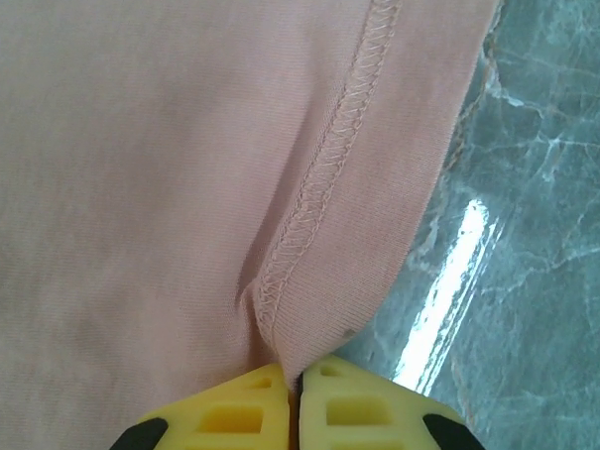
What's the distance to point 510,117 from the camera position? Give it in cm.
9.9
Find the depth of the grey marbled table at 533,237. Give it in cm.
10.0
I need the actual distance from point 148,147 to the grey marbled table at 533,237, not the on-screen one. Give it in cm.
10.0
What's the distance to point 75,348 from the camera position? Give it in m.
0.096
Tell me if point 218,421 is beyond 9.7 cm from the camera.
No.
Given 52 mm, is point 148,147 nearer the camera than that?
No.
